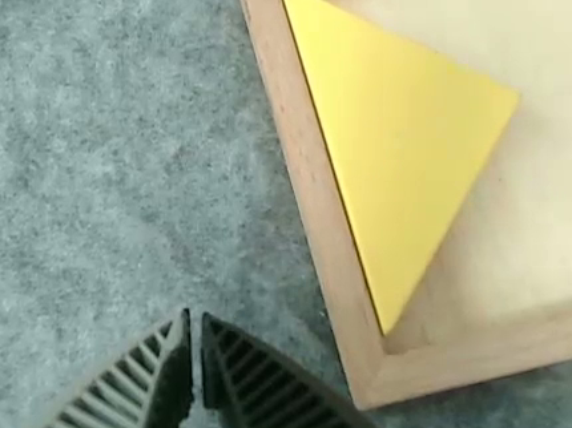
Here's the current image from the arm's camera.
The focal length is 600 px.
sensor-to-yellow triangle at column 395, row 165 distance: 13.8cm.
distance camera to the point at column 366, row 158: 13.9cm.
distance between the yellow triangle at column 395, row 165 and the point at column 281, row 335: 4.7cm.
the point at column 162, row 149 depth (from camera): 14.9cm.
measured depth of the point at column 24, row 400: 13.4cm.
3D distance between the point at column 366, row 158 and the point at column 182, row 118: 4.7cm.
